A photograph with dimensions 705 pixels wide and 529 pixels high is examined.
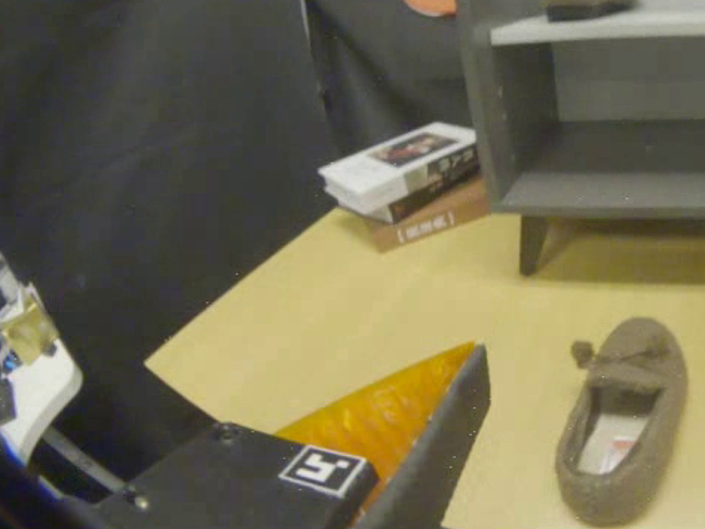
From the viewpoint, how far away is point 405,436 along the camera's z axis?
11.0cm

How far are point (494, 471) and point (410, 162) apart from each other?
548mm

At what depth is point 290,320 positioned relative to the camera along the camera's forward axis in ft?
2.24

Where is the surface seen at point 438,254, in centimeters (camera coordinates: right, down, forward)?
(13.4, -1.8, 73.1)

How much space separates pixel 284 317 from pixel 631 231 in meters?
0.53

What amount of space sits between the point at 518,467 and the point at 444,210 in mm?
511

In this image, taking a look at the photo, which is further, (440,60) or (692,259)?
(440,60)

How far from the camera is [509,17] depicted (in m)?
0.46

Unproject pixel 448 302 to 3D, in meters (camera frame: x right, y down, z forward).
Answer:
(0.123, 0.055, 0.614)

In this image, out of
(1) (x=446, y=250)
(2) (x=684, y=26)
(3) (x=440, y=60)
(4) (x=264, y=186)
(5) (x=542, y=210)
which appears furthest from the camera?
(4) (x=264, y=186)

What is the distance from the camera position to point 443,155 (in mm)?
747

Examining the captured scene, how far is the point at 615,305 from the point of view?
19.60 inches

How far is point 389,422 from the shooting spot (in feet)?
0.38

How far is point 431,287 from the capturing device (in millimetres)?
657

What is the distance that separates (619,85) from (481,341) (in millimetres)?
479

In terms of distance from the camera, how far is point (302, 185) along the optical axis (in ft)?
4.05

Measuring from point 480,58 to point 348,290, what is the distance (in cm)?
41.6

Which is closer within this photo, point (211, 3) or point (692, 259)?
point (692, 259)

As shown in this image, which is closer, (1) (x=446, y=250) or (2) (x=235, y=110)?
(1) (x=446, y=250)

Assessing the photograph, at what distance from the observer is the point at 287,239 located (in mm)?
1269

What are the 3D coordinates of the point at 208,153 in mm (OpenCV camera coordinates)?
(-373, -263, 1102)

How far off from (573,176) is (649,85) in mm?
241

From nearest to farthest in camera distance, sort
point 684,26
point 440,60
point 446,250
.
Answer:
point 684,26 → point 446,250 → point 440,60
